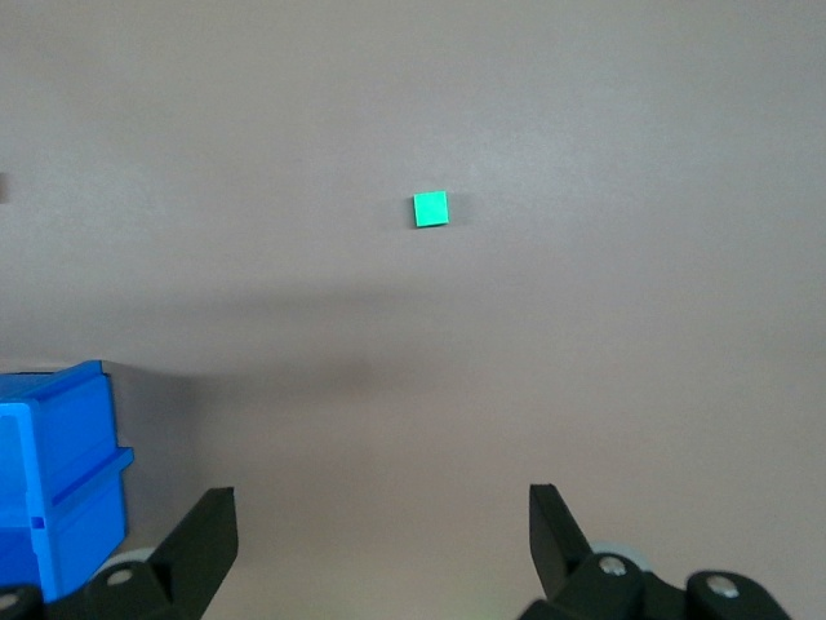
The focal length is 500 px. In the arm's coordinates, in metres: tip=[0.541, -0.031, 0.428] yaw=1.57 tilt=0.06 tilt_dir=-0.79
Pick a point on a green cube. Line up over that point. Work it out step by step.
Green cube: at (431, 208)
Where the gripper would land: (420, 303)
Offset right in the picture ≈ 0.014 m
Offset up in the picture ≈ 0.109 m
Picture right, in the arm's axes = (cos(yaw), sin(yaw)) = (cos(1.57), sin(1.57)) = (0.001, 1.000)
Picture up, in the arm's axes = (-sin(yaw), cos(yaw)) = (-1.000, 0.001)
Move = offset right * picture right + offset up * picture up = 0.014 * (0.001, 1.000) + 0.109 * (-1.000, 0.001) = (-0.109, 0.014) m
New position = tip + move = (0.541, -0.031) + (-0.109, 0.014) = (0.432, -0.017) m
Length of the move = sqrt((-0.109)^2 + 0.014^2) = 0.110 m
Lined up already (within 0.02 m)? 0.110 >= 0.02, so no
